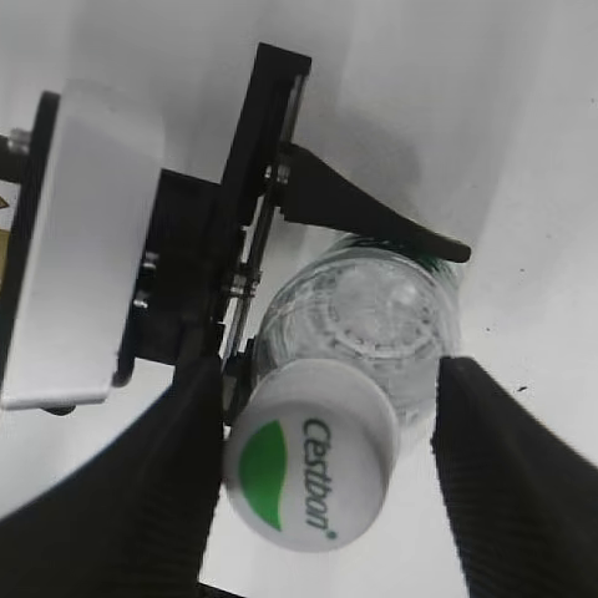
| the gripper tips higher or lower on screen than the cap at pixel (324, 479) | higher |
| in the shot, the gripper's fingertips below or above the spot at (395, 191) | below |
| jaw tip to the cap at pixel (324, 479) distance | 20 millimeters |
